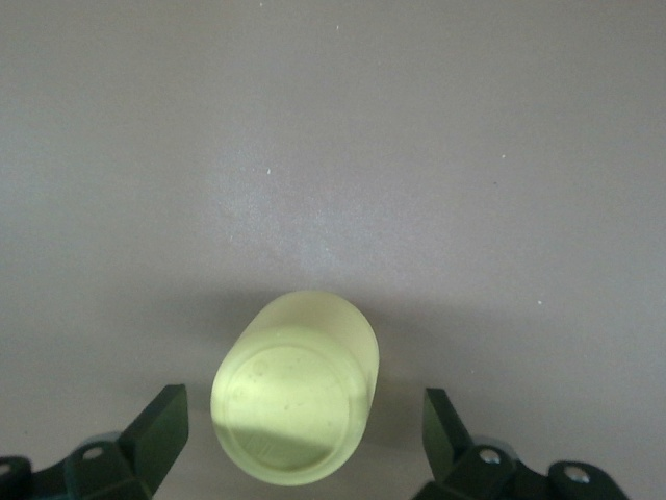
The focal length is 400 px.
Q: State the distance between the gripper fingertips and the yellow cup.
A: Around 30 millimeters to the yellow cup.
